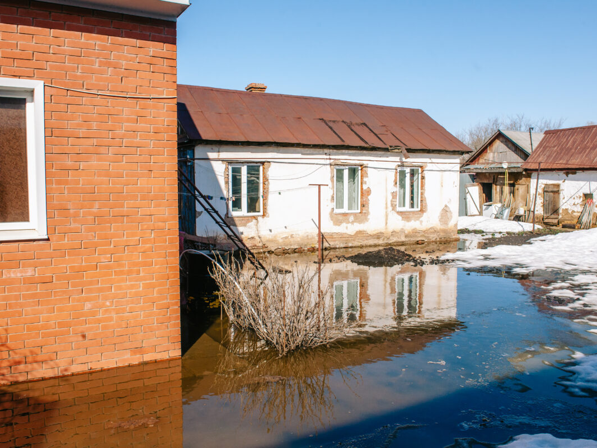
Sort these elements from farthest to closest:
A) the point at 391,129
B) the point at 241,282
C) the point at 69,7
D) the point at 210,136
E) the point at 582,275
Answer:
the point at 391,129
the point at 210,136
the point at 582,275
the point at 241,282
the point at 69,7

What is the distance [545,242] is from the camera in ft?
55.4

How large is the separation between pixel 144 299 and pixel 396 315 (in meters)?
4.32

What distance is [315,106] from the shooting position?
60.2 feet

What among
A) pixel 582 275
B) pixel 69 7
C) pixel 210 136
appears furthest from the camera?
pixel 210 136

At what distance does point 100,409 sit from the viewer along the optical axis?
4.53m

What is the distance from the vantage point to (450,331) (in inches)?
280

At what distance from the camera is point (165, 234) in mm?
5511

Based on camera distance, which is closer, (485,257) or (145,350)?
(145,350)

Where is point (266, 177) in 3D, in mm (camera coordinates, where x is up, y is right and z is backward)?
(1453, -1004, -14968)

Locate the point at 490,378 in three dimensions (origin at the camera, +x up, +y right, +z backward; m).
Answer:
(-1.73, 2.17, -5.36)

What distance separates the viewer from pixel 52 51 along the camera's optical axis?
4.96 metres

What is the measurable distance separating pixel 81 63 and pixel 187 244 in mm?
6557

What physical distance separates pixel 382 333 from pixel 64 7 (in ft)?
18.6

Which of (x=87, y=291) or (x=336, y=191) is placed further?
(x=336, y=191)

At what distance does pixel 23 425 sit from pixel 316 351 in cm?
334

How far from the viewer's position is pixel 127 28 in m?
5.29

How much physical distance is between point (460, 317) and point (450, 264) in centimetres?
539

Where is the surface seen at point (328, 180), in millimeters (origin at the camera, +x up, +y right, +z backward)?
(1455, 1019, -16108)

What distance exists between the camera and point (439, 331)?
23.4 ft

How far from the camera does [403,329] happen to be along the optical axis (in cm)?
723

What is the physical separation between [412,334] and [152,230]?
3.96 metres

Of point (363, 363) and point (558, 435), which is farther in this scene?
point (363, 363)
